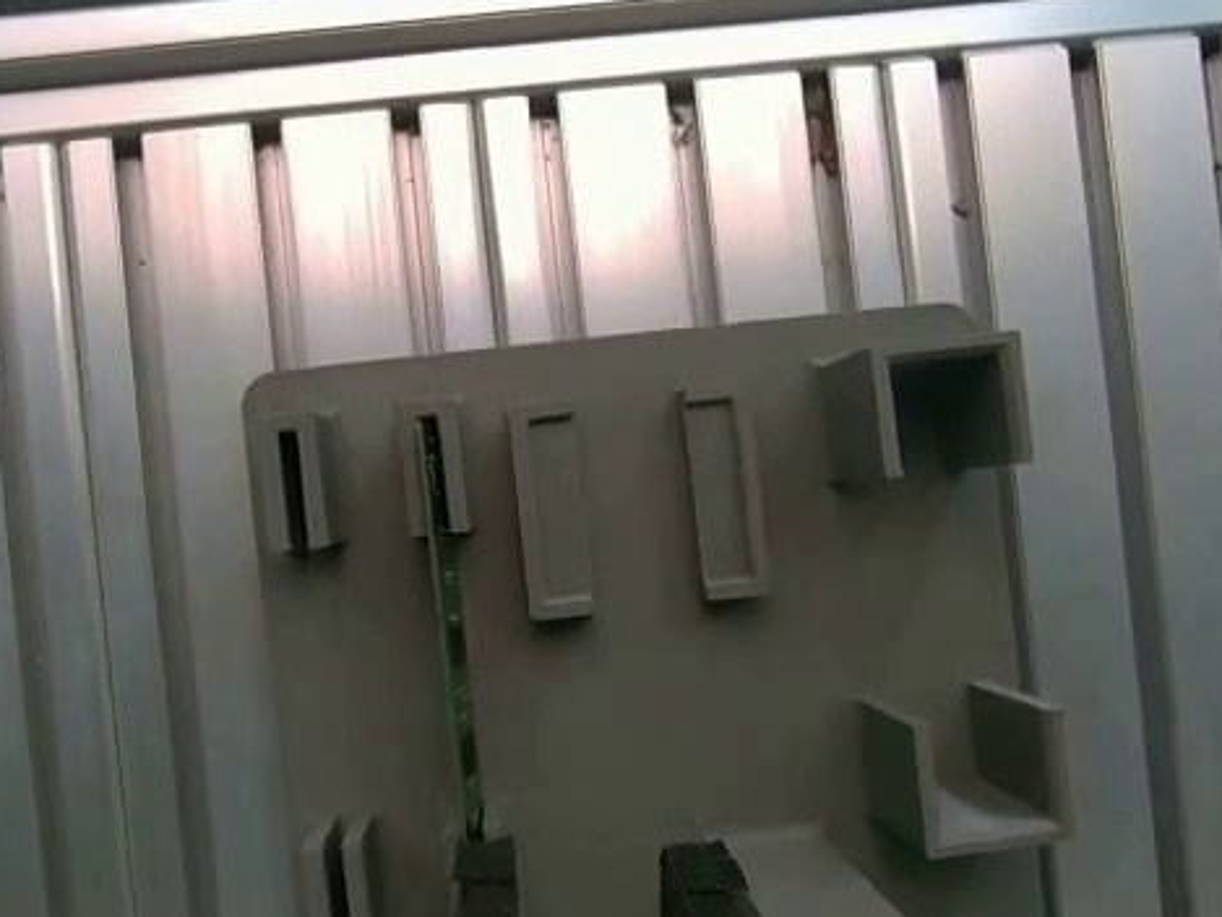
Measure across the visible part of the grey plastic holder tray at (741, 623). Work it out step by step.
Physical size ≈ 20.5 cm
Opposite edges: (284, 753), (1014, 676)
Size in pixels = √((1014 - 284)² + (753 - 676)²) = 734 px
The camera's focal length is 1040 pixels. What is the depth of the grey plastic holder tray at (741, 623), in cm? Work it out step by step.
Distance = focal length × physical size / size in pixels = 1040 × 20.5 / 734 = 29.0 cm
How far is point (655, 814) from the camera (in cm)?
28.6
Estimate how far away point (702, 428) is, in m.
0.279
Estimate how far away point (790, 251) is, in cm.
29.6
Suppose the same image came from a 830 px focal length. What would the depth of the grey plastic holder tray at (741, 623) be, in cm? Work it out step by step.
Distance = focal length × physical size / size in pixels = 830 × 20.5 / 734 = 23.2 cm
